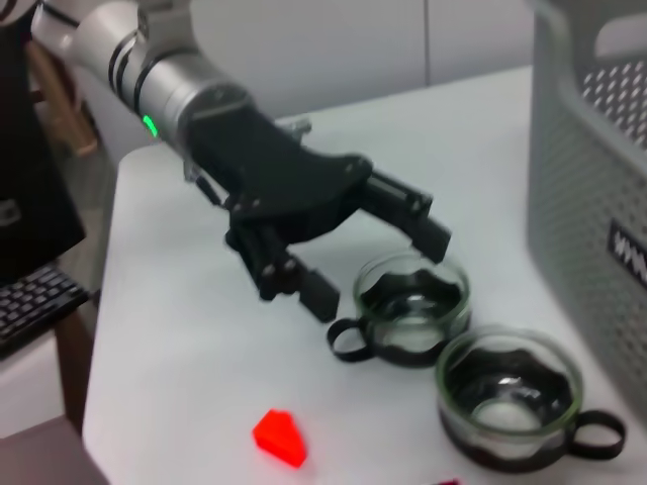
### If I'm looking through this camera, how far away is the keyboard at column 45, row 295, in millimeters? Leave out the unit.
782

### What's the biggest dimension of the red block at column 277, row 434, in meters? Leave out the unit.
0.030

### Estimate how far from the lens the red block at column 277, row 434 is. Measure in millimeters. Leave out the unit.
348

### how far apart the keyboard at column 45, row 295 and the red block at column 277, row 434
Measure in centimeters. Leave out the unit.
54.7

